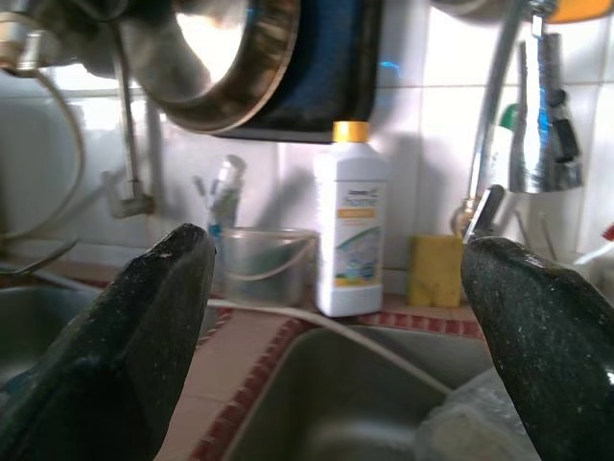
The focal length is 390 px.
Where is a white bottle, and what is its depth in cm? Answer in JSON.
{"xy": [352, 175], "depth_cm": 41.9}
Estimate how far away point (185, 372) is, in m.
0.08
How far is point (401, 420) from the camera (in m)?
0.45
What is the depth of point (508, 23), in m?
0.36
